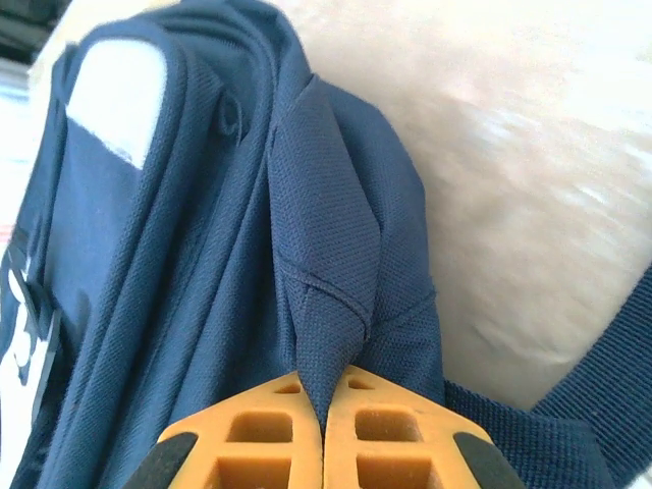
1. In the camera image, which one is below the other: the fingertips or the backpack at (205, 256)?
The fingertips
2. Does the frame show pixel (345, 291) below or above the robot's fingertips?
Above
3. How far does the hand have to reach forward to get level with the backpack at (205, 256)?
About 36 millimetres
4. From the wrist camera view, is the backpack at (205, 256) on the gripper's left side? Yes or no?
Yes
